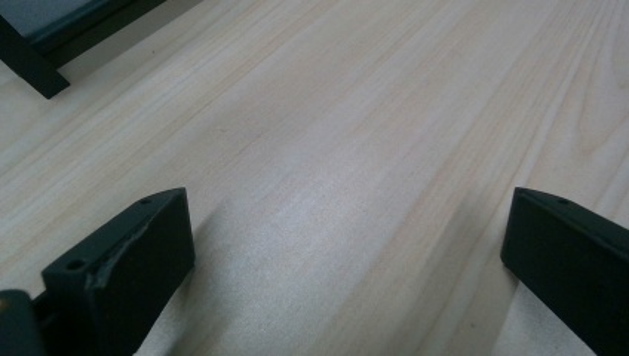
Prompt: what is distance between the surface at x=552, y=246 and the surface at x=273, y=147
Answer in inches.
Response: 3.9in

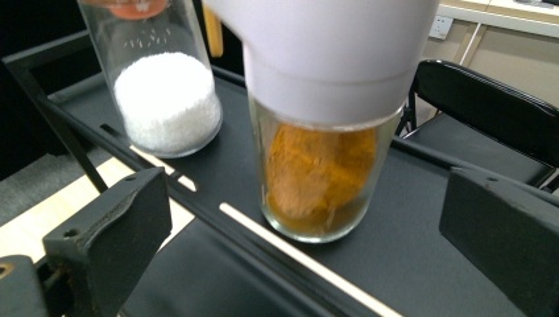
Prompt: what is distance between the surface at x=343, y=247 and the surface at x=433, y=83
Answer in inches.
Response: 27.8in

